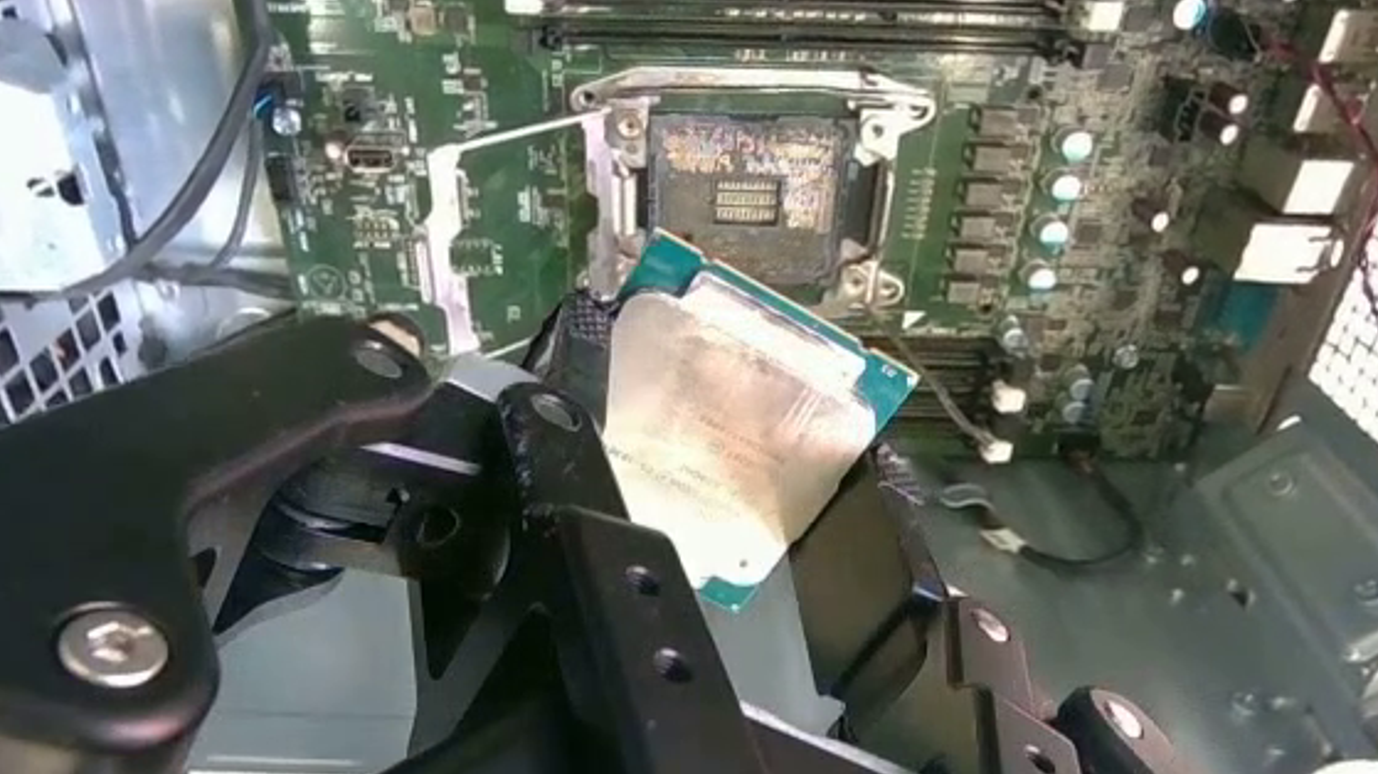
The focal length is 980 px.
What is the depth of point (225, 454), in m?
0.08
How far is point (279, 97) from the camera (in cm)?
27.7
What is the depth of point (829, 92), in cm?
27.3
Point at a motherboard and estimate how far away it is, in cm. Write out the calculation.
Position in the image: (1019, 131)
Endpoints: (267, 176), (1364, 176)
Size in the image = 1364 - 267 = 1097 px
Physical size ≈ 30.5 cm
Distance from the camera = focal length × physical size / size in the image = 980 × 30.5 / 1097 = 27.2 cm
